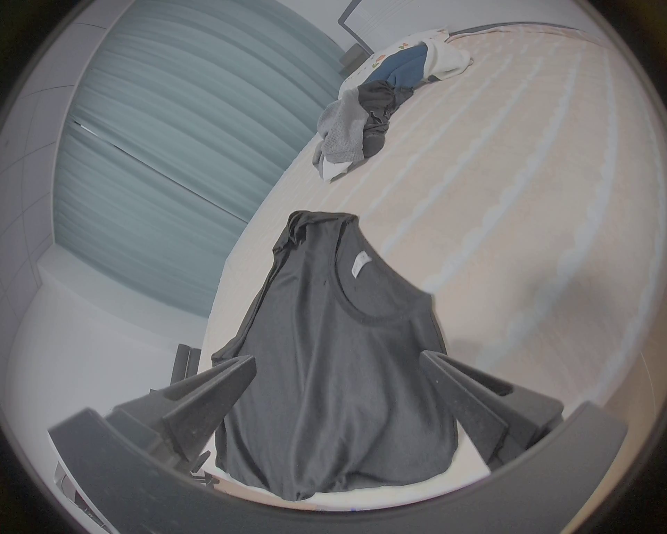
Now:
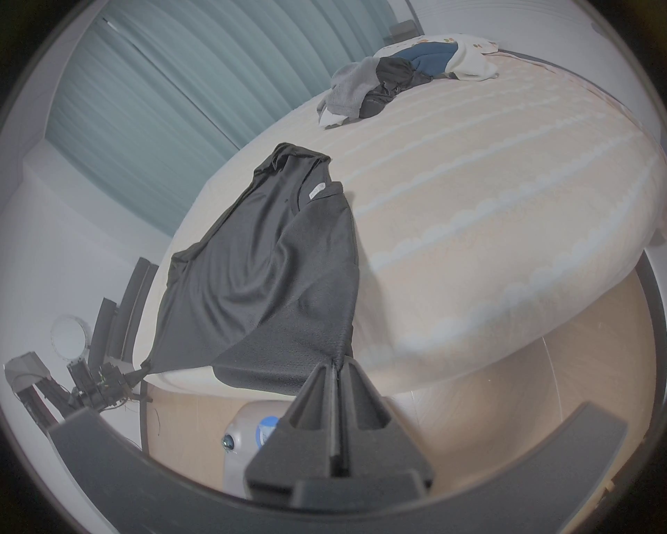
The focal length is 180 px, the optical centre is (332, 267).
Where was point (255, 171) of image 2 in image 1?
[274, 249]
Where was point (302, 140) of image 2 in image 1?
[311, 202]
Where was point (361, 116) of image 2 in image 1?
[366, 156]
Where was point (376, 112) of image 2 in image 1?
[379, 146]
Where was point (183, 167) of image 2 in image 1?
[199, 251]
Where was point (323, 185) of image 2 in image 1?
[364, 255]
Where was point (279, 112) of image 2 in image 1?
[272, 176]
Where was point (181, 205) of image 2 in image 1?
[206, 287]
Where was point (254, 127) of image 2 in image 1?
[254, 197]
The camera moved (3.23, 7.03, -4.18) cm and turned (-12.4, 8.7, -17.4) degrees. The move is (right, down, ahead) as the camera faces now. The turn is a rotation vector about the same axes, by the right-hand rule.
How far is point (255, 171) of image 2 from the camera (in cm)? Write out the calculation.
Match in image 1: (274, 249)
Lens distortion: too large to triangulate
Depth ~ 39.0 cm
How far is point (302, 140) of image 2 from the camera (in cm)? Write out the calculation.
Match in image 1: (311, 202)
Lens distortion: too large to triangulate
Depth ~ 43.1 cm
